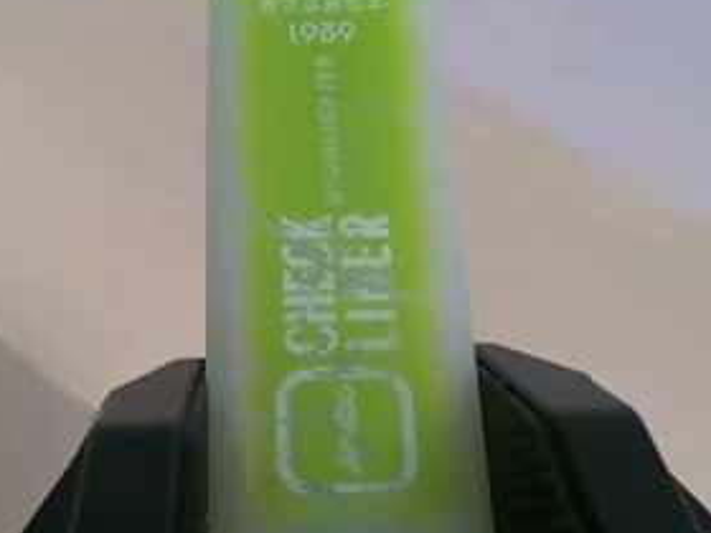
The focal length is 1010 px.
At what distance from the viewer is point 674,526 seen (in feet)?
0.218

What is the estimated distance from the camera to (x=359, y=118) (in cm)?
10.2

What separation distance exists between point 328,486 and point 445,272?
0.024m

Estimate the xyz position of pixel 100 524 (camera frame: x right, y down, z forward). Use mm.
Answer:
(-17, 17, 64)

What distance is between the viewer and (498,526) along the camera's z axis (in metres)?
0.082

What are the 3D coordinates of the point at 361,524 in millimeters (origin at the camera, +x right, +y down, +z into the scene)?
(1, 21, 81)

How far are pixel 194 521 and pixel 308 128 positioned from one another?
0.146 feet

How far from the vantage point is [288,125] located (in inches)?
3.98

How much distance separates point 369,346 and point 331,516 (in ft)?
0.052

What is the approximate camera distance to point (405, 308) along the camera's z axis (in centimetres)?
9.1

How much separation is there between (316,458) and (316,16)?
0.160 ft

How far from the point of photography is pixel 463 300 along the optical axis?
9.3cm

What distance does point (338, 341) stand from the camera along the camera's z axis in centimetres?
8.9

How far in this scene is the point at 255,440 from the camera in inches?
3.31

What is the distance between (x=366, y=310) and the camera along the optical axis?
0.091 meters

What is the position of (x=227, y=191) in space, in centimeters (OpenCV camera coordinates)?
(-1.3, -0.7, 9.8)
